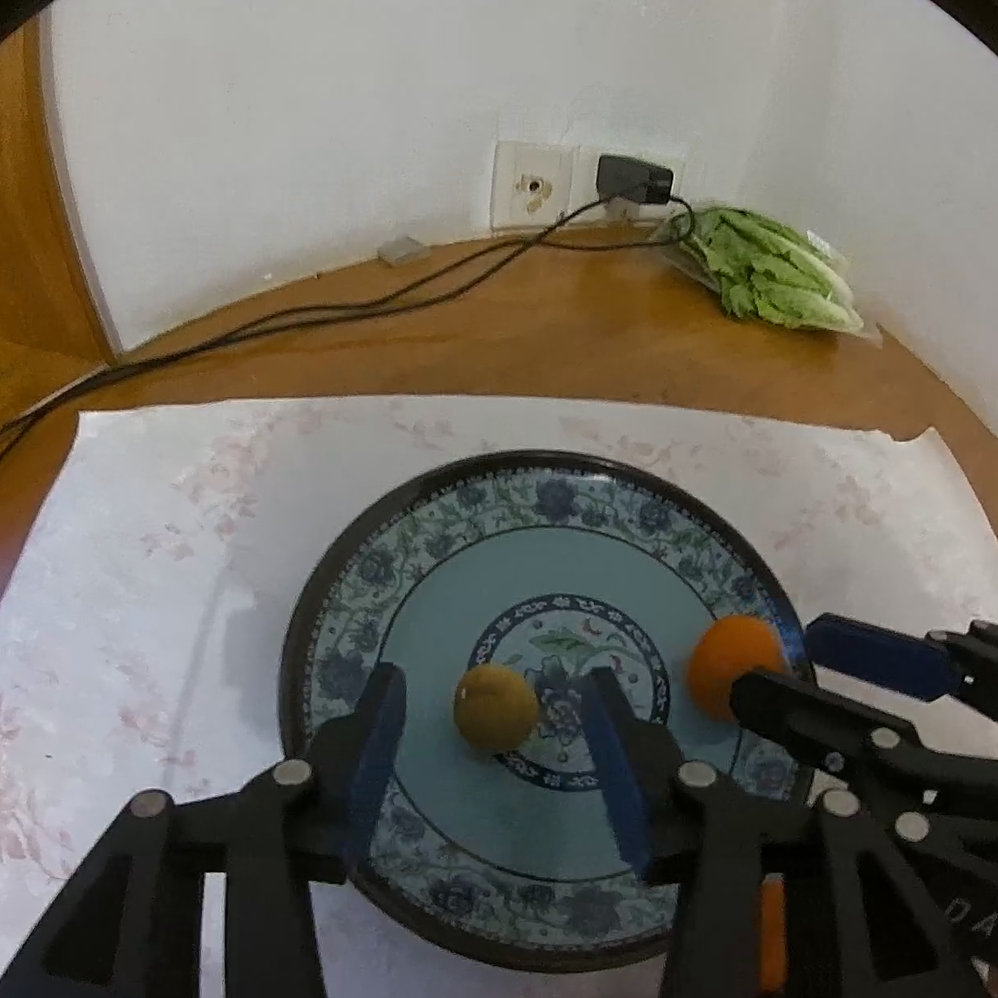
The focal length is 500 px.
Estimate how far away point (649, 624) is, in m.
0.169
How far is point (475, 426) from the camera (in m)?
0.233
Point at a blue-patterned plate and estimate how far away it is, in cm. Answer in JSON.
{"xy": [544, 564], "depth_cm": 17.9}
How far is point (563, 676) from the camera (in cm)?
15.7
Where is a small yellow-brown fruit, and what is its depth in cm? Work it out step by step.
Location: (494, 707)
Opposite edges: (453, 714), (537, 701)
Apparent size = sqrt((537 - 453)**2 + (714 - 701)**2) = 85 px
Actual size ~ 2.3 cm
Depth = focal length * actual size / apparent size = 500 * 2.3 / 85 = 13.5 cm
